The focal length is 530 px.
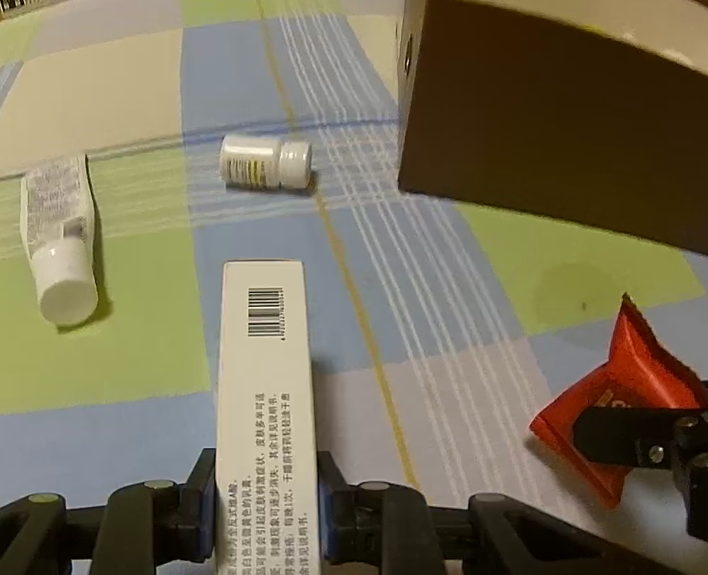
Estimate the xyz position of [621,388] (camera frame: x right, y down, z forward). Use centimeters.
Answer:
(9.0, 3.1, 15.9)

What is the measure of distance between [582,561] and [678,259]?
29.8 centimetres

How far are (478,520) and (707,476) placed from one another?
0.07 meters

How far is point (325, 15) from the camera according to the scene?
0.45 meters

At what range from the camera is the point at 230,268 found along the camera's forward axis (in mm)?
161

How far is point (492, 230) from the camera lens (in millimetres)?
289

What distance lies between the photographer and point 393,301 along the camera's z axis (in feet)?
0.82

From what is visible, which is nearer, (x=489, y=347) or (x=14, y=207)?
(x=489, y=347)

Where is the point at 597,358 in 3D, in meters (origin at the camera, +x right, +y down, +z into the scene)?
(0.123, 0.032, 0.244)

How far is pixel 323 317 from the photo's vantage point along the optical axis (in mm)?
240

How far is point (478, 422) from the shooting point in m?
0.22

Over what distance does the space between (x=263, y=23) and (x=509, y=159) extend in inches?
10.78

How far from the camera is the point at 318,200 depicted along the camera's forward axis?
28.8cm

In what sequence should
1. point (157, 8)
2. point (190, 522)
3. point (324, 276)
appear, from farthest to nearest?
point (157, 8) > point (324, 276) > point (190, 522)

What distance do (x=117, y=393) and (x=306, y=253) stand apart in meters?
0.11

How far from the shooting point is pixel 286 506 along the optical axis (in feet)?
0.40

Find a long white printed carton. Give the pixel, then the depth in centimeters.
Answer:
(263, 408), 13.5 centimeters

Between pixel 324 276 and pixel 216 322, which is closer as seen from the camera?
pixel 216 322
